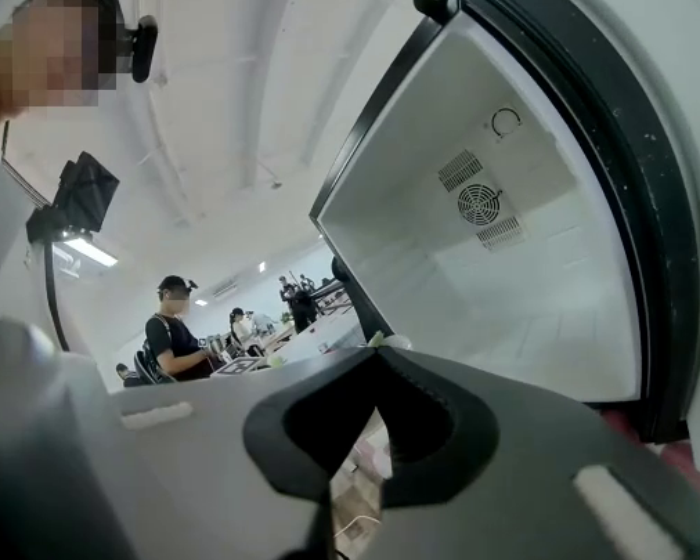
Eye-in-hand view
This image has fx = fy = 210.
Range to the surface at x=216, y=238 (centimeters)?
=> 380.5 centimeters.
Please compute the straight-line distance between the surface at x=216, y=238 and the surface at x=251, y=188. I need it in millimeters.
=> 1218 millimeters.
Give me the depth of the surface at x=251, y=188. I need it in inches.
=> 154.9 inches.
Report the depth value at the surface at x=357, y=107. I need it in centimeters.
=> 305.5 centimeters.
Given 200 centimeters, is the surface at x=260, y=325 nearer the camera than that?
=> No.
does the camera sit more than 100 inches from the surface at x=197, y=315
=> Yes.
